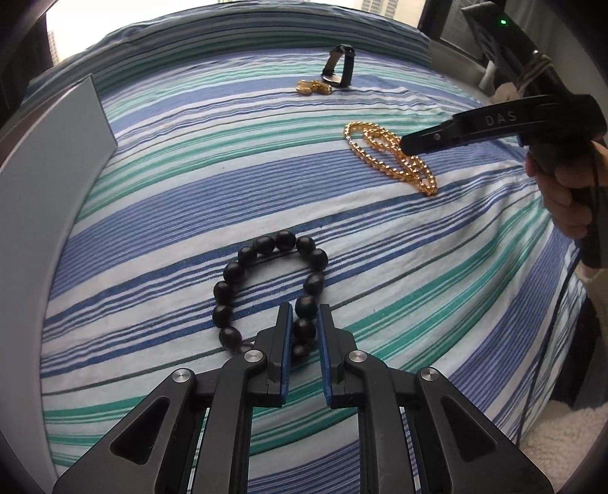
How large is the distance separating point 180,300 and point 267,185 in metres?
0.10

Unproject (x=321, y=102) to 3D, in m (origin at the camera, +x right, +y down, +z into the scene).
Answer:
(0.024, -0.181, 0.243)

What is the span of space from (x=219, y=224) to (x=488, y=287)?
0.21 metres

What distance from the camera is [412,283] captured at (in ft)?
0.46

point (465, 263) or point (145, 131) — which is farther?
point (145, 131)

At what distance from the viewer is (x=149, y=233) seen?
0.14 m

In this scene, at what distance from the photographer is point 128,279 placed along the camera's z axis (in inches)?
4.77

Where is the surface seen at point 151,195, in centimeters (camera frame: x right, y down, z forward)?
(-11.9, -4.4, 15.4)

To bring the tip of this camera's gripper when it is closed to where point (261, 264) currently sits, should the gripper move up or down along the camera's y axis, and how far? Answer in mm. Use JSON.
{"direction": "up", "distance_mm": 27}

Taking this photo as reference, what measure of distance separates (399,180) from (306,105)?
0.14 meters

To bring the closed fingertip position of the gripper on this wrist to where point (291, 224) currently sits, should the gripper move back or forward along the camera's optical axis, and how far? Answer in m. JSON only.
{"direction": "forward", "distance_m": 0.023}

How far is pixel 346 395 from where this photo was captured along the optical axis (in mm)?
63

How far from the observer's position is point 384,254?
0.492 feet

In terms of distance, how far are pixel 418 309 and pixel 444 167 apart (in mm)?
172

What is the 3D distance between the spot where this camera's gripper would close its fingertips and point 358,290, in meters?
0.04

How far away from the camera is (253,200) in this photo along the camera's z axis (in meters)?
0.16

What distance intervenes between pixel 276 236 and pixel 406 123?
0.787ft

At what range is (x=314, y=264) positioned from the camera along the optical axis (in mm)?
137

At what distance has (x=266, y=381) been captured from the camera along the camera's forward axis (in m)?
0.07

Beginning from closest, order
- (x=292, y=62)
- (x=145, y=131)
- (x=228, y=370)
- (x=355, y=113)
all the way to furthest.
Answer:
(x=228, y=370)
(x=145, y=131)
(x=355, y=113)
(x=292, y=62)

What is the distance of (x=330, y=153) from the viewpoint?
194 mm

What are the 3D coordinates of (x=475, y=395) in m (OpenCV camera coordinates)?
(0.120, 0.099, 0.104)

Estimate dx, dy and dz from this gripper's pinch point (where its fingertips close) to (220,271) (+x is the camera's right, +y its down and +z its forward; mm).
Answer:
(-48, -23, 2)

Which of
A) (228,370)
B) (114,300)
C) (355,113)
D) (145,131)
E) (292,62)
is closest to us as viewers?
(228,370)

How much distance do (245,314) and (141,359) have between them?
71 mm

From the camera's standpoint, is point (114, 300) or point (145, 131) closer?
point (114, 300)

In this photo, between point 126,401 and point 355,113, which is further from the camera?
point 355,113
